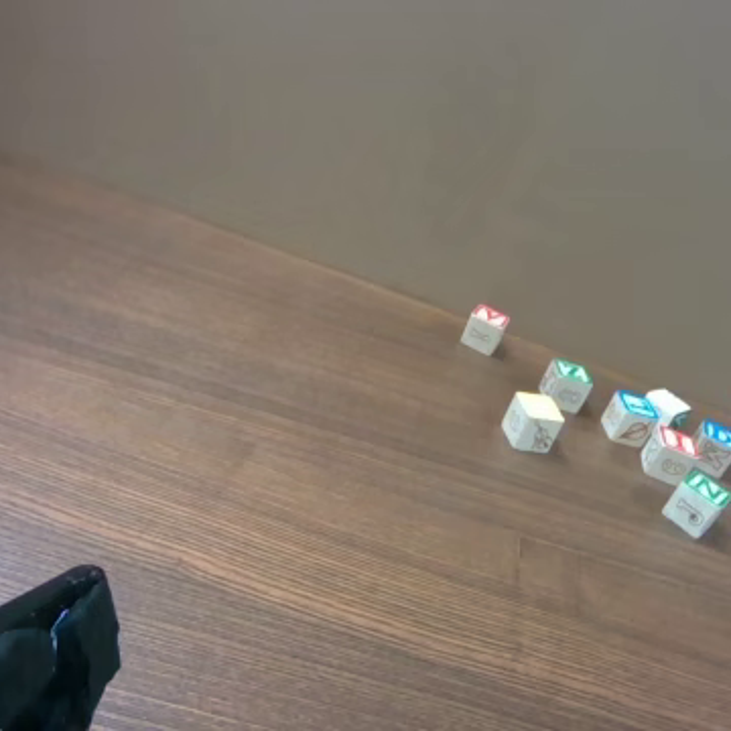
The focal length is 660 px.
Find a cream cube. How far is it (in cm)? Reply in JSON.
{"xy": [671, 457], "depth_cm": 48.7}
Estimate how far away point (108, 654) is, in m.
0.094
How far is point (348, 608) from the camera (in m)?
0.302
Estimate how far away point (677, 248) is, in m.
0.588
